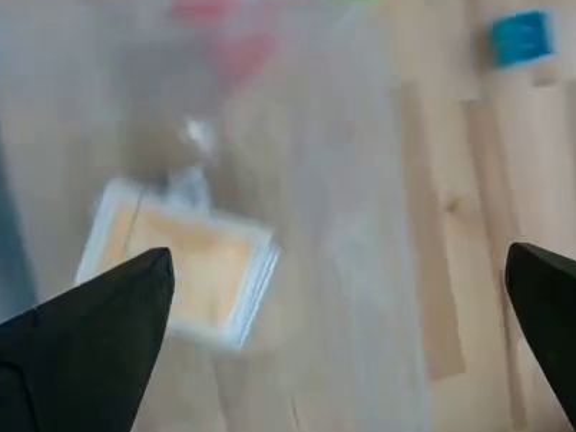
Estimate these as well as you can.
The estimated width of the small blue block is 4 cm.
